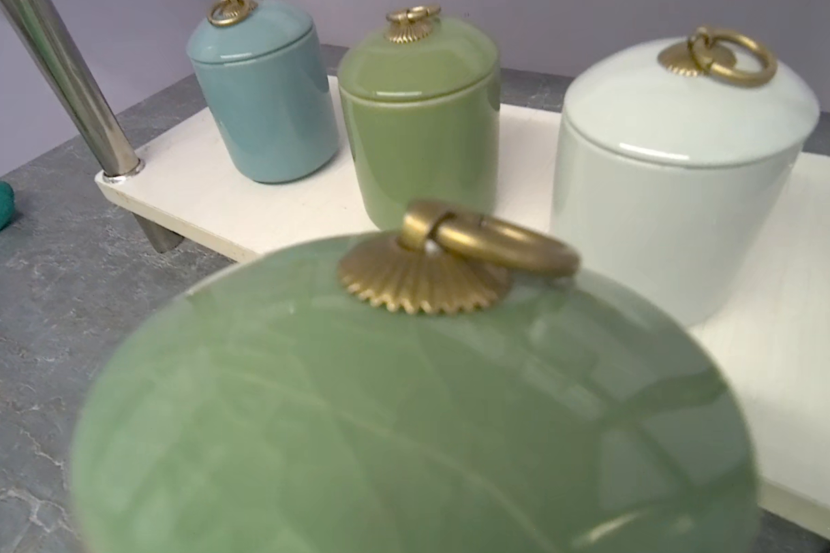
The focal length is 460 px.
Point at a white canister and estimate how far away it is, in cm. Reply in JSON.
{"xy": [676, 168], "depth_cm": 13.7}
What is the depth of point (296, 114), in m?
0.27
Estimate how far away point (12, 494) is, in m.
0.26
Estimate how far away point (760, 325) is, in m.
0.18
